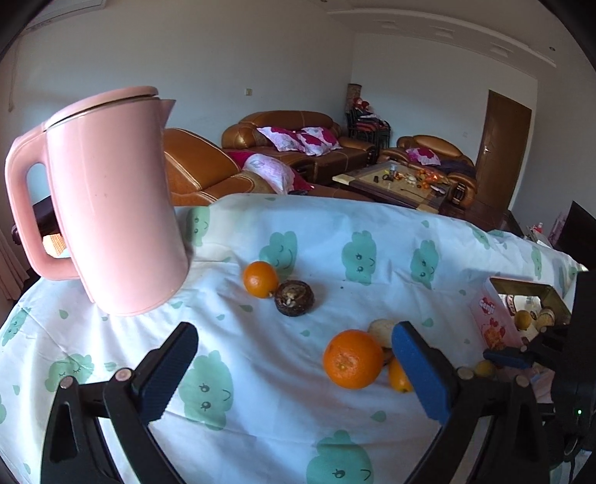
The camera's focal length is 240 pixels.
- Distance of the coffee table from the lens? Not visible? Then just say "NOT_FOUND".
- Around 174.9 centimetres.
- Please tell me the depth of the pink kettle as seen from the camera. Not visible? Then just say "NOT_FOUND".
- Around 15.4 centimetres.
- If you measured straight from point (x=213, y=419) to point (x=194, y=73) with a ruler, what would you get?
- Around 254.5 centimetres.
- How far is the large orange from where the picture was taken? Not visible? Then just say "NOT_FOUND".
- Around 14.8 centimetres.
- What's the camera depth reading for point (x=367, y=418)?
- Around 13.5 centimetres.
